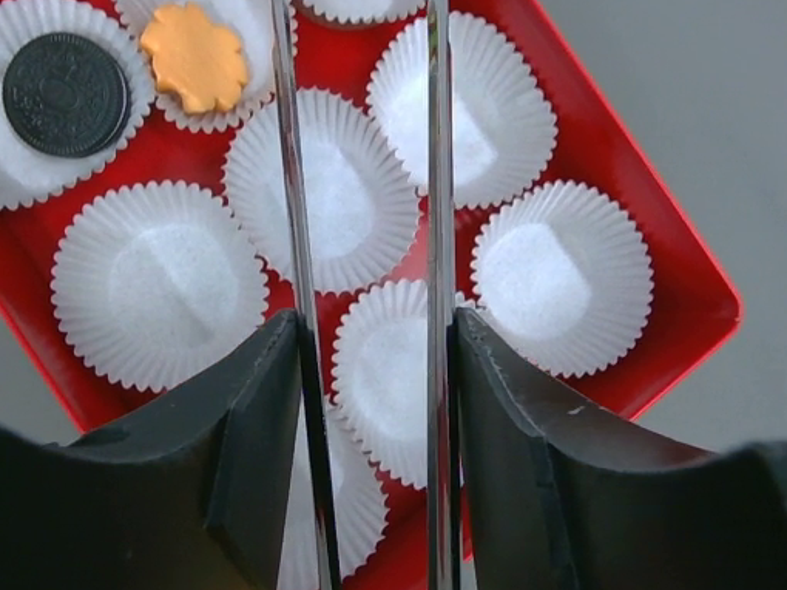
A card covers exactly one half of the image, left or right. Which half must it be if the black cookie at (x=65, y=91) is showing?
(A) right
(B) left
(A)
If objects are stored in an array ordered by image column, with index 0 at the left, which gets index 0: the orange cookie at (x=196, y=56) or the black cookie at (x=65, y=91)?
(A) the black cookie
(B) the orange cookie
(A)
